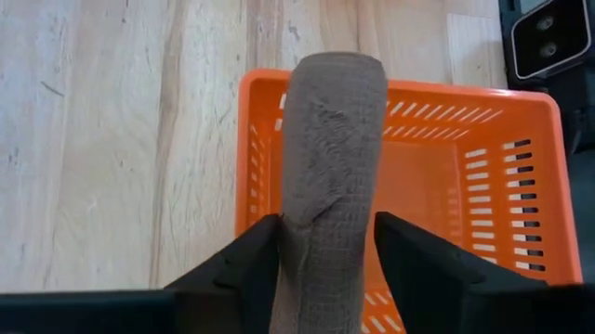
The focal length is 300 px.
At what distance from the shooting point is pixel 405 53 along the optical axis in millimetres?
209

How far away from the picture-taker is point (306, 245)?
0.093 meters

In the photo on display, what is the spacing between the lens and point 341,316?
0.095 meters

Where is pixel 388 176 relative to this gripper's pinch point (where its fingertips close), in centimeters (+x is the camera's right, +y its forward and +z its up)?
(4.6, 8.1, 1.5)

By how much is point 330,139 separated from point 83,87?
157 mm

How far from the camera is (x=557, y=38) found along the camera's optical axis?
0.180 m

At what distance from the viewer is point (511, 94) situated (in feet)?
0.464

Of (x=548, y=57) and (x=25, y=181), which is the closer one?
(x=25, y=181)

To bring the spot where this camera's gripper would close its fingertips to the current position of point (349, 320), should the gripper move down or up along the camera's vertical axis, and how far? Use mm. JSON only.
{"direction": "down", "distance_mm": 29}

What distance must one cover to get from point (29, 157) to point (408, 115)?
20.3 cm

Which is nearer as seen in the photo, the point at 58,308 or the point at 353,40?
the point at 58,308

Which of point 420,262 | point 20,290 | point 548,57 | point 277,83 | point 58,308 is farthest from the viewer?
point 548,57

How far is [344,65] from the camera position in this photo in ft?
0.293

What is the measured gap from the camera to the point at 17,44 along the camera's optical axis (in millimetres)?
165

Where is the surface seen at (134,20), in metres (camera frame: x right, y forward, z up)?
(-0.099, 0.178, 0.090)

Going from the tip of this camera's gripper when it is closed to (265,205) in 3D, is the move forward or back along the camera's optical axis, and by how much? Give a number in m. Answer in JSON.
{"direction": "forward", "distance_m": 0.056}

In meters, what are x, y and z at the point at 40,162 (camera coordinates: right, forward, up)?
(-0.138, 0.159, 0.004)

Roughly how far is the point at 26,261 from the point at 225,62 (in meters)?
0.150

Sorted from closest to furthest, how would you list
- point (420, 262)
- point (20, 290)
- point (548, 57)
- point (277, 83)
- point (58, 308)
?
1. point (58, 308)
2. point (420, 262)
3. point (277, 83)
4. point (20, 290)
5. point (548, 57)

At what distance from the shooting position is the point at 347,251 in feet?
0.304

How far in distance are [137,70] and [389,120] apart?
0.484ft

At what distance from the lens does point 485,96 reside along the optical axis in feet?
0.463

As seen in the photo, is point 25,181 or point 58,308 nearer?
point 58,308

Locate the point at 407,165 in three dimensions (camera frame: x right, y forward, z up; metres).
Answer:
(0.069, 0.193, 0.003)

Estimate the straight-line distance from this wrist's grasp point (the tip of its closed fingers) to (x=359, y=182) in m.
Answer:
0.025

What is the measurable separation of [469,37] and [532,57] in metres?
0.045
